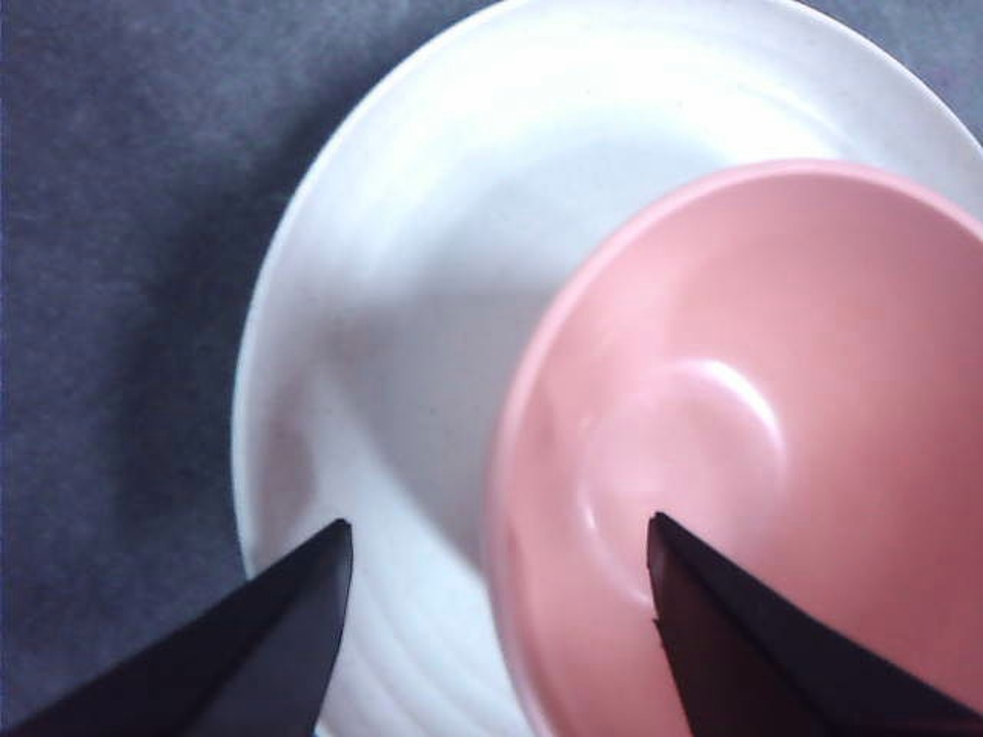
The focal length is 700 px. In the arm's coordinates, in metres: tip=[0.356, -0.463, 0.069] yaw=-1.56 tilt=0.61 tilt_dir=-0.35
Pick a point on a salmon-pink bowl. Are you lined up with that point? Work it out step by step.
Salmon-pink bowl: pixel (756, 369)
Where the gripper would land if lowered straight down: (508, 536)
Offset right in the picture ≈ 0.066 m
Offset up in the picture ≈ 0.037 m
Picture right, in the arm's axes = (cos(yaw), sin(yaw)) = (cos(-1.56), sin(-1.56)) = (0.011, -1.000)
Picture up, in the arm's axes = (-sin(yaw), cos(yaw)) = (1.000, 0.011)
Move = offset right · picture right + offset up · picture up = 0.066 · (0.011, -1.000) + 0.037 · (1.000, 0.011) = (0.038, -0.066) m
Target = tip + move = (0.356, -0.463) + (0.038, -0.066) = (0.394, -0.529) m
Length of the move = √(0.038² + (-0.066)²) = 0.076 m
Lined up (within 0.02 m)? 0.076 ≥ 0.02, so no
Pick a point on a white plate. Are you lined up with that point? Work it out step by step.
White plate: pixel (547, 115)
Where the gripper would land if lowered straight down: (508, 536)
Offset right in the picture ≈ 0.014 m
Offset up in the picture ≈ 0.094 m
Picture right, in the arm's axes = (cos(yaw), sin(yaw)) = (cos(-1.56), sin(-1.56)) = (0.011, -1.000)
Picture up, in the arm's axes = (-sin(yaw), cos(yaw)) = (1.000, 0.011)
Move = offset right · picture right + offset up · picture up = 0.014 · (0.011, -1.000) + 0.094 · (1.000, 0.011) = (0.094, -0.013) m
Target = tip + move = (0.356, -0.463) + (0.094, -0.013) = (0.450, -0.476) m
Length of the move = √(0.094² + (-0.013)²) = 0.095 m
Lined up (within 0.02 m)? 0.095 ≥ 0.02, so no
